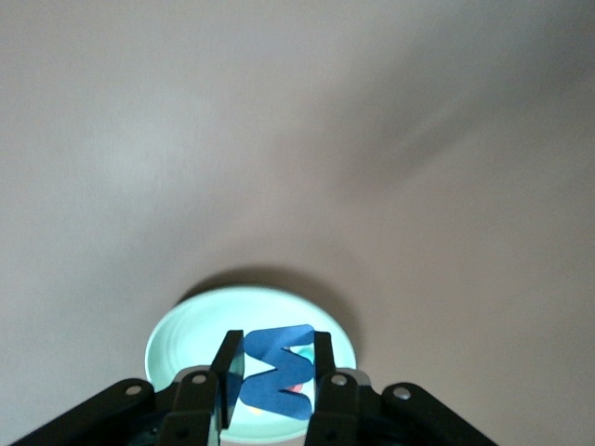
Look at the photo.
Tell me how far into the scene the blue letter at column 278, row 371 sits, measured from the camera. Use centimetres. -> 15.0
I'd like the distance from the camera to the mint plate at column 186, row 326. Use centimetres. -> 34.4
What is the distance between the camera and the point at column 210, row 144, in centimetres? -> 28.1
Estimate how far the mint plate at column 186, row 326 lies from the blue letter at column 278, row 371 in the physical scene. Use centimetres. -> 22.1
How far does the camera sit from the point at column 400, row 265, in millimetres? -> 328
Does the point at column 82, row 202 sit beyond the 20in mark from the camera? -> nope
